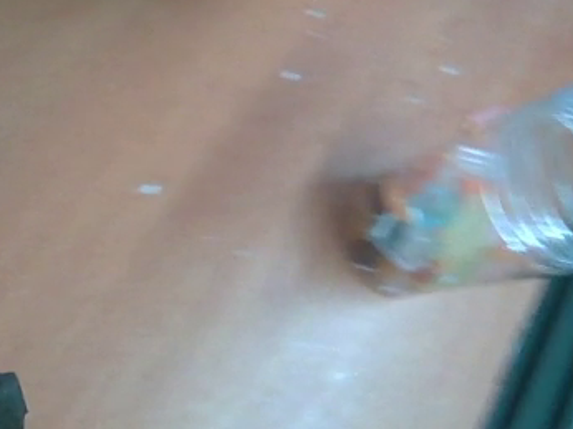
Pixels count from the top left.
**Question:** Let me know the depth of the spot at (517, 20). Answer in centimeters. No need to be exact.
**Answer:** 40 centimeters.

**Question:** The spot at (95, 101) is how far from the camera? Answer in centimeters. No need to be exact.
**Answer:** 28 centimeters.

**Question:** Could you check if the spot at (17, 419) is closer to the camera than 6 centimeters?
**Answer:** No.

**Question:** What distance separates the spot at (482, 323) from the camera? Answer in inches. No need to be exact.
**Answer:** 14 inches.

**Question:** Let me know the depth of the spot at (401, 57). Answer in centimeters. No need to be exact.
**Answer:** 36 centimeters.

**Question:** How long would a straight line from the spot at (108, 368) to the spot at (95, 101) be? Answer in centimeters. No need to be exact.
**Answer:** 11 centimeters.

